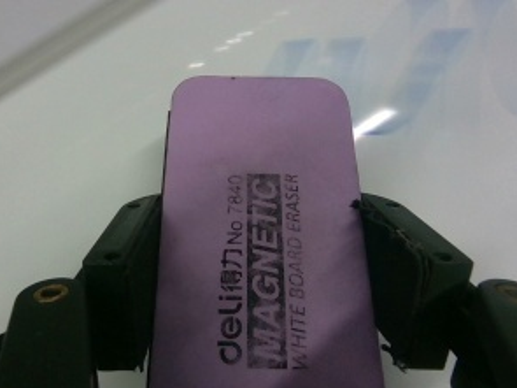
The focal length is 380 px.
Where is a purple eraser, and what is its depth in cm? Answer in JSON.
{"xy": [265, 355], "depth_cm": 7.5}
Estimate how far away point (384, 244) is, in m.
0.077
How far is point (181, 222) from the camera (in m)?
0.086
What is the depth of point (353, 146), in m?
0.093
